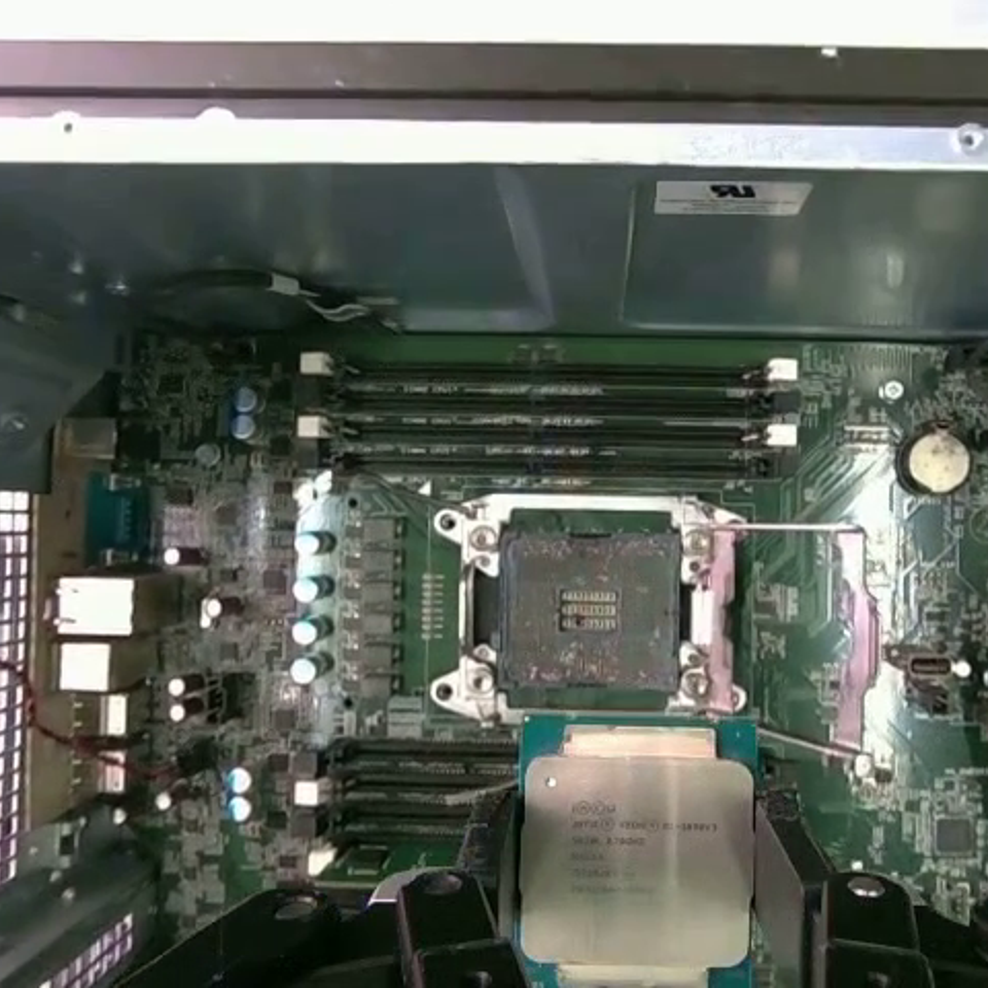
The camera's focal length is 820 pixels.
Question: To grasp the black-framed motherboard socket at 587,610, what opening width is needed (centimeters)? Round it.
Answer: About 6 centimeters

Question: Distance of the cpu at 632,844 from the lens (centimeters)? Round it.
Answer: About 15 centimeters

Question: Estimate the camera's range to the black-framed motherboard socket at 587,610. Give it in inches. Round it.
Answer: About 11 inches

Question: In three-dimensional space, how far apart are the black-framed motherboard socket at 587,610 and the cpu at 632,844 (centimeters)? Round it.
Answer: About 12 centimeters

